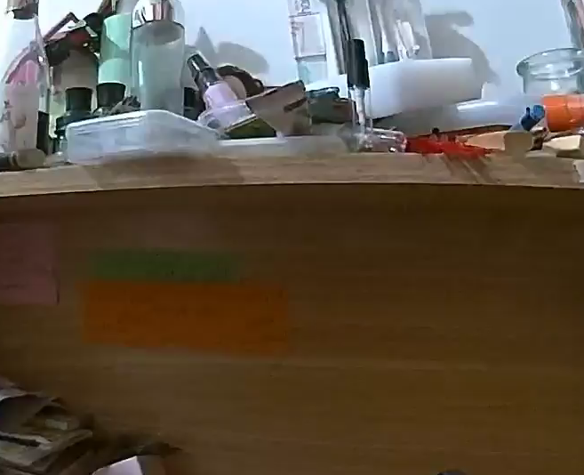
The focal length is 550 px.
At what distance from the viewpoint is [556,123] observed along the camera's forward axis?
28.9 centimetres

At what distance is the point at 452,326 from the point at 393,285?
0.065 meters

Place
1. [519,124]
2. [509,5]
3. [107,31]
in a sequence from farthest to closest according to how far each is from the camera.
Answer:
1. [509,5]
2. [107,31]
3. [519,124]

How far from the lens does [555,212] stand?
1.492ft

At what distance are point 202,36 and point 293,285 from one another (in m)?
0.263

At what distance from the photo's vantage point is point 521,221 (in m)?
0.461

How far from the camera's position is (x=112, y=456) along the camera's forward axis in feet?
1.453

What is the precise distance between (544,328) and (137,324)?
15.11 inches

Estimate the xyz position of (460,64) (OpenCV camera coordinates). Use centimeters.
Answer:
(11.4, -11.5, 33.9)

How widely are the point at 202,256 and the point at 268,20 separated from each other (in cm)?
24.1

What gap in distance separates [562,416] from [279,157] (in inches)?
14.84

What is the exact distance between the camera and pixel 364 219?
480 mm

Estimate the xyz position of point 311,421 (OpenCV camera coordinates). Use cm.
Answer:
(2.1, 16.7, 48.6)

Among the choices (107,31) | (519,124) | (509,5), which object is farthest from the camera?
(509,5)

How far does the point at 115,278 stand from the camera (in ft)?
1.674

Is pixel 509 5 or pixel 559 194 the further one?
pixel 509 5

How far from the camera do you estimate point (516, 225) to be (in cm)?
46.2

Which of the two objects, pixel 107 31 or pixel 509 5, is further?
pixel 509 5

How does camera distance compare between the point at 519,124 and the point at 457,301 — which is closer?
the point at 519,124

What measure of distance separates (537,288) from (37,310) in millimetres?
489

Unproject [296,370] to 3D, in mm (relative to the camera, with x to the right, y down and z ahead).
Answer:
(5, 119, 489)

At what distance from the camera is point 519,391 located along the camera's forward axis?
462 mm

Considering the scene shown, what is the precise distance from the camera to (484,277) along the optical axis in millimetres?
467
